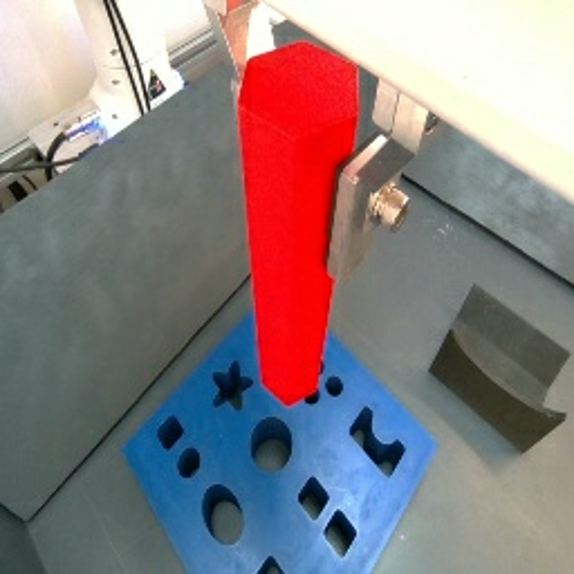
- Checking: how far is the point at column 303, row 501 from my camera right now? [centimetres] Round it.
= 36
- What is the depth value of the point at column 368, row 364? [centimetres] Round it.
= 45
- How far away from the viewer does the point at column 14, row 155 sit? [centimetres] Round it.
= 66
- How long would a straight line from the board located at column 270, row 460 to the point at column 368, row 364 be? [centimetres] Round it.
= 15
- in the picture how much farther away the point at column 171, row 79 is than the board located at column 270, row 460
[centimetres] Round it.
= 19
